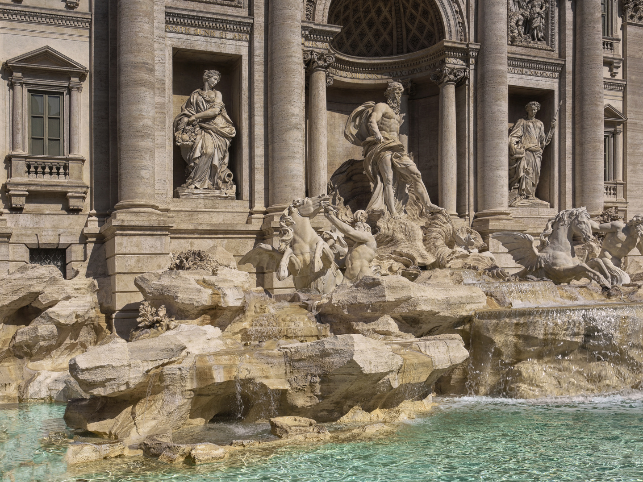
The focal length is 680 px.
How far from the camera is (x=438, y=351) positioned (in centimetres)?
1008

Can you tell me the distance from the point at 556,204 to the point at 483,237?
127 inches

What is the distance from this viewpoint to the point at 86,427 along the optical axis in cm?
884

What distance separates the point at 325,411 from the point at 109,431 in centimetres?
284

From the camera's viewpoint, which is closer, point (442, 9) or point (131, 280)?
point (131, 280)

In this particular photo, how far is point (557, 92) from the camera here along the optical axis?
67.6 ft

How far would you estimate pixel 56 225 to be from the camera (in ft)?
50.3

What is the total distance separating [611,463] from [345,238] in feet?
26.3

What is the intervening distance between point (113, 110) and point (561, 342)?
10.9 meters

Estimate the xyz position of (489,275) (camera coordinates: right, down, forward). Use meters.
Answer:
(3.80, 0.78, 15.52)

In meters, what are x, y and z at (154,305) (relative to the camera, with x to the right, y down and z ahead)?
(-3.02, 1.18, 12.42)

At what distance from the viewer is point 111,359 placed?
27.7ft

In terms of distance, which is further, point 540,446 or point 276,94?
point 276,94

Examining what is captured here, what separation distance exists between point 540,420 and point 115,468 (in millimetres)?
5702

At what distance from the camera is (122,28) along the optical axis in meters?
15.0

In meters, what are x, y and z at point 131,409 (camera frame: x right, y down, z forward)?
(-2.46, 2.17, 8.85)

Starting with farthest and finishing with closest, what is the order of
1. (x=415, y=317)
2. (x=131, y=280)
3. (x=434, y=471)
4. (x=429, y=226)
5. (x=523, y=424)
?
(x=429, y=226) > (x=131, y=280) > (x=415, y=317) > (x=523, y=424) > (x=434, y=471)

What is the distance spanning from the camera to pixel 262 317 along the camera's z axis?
1155 centimetres

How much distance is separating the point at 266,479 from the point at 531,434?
3673 millimetres

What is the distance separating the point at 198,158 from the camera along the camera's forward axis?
16219 millimetres

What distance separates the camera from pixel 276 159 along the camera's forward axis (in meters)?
16.4

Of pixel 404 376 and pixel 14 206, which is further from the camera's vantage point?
pixel 14 206

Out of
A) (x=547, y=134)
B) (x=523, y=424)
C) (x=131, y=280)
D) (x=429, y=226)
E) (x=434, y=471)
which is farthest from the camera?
(x=547, y=134)
